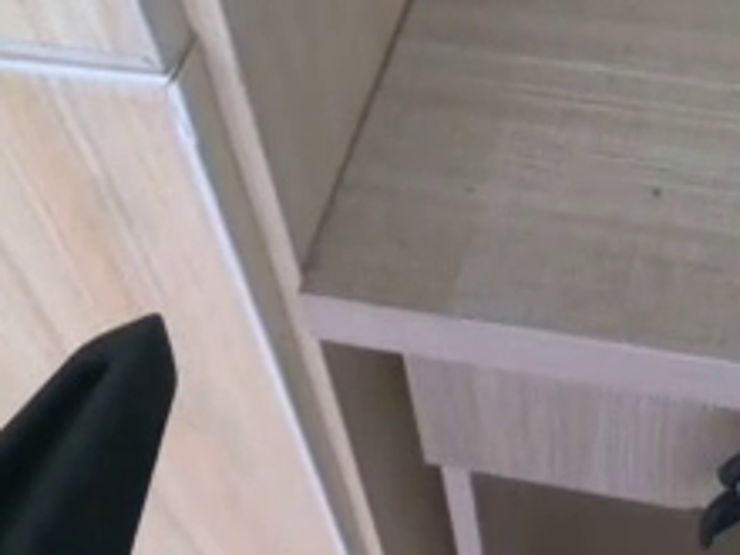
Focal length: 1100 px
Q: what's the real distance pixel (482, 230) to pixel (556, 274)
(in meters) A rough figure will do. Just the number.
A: 0.03
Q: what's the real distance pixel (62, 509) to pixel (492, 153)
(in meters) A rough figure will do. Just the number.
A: 0.34
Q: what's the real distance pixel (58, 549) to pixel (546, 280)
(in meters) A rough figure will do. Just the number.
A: 0.30
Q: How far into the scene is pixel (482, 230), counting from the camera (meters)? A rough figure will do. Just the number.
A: 0.40
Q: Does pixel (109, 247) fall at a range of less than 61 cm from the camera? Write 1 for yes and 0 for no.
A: 1
